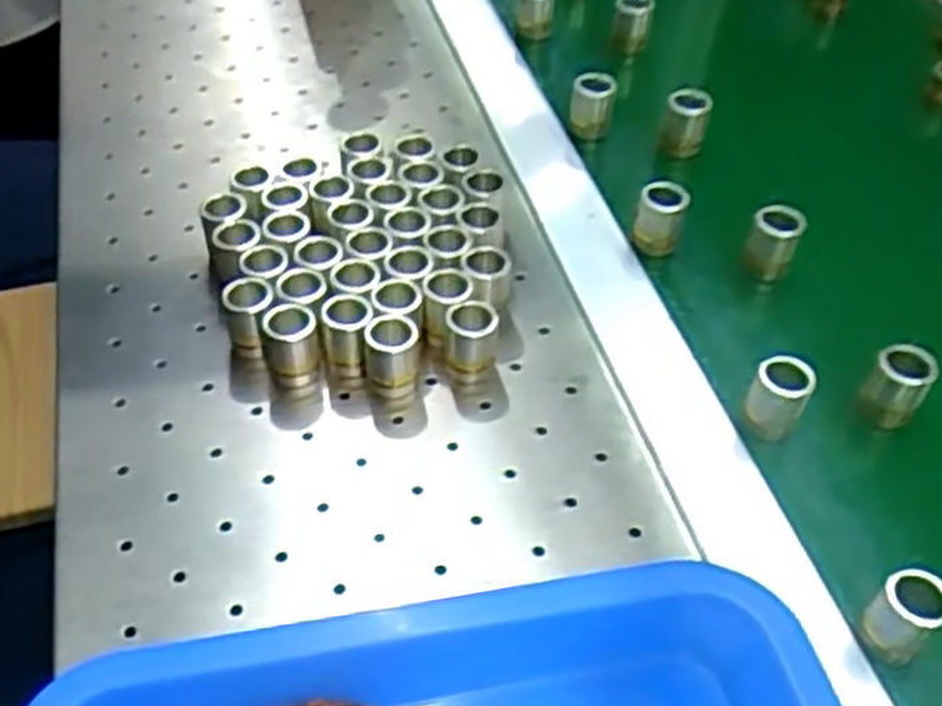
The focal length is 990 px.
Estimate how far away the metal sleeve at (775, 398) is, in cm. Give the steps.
Endpoints: (797, 357), (756, 437)
Actual span ≈ 3.8 cm
Span in the image = √((797 - 756)² + (437 - 357)²) = 90 px
Distance = focal length · actual span / span in the image = 990 · 3.8 / 90 = 41.8 cm
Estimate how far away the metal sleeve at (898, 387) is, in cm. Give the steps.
Endpoints: (922, 347), (875, 425)
Actual span ≈ 4.0 cm
Span in the image = √((922 - 875)² + (425 - 347)²) = 91 px
Distance = focal length · actual span / span in the image = 990 · 4.0 / 91 = 43.5 cm
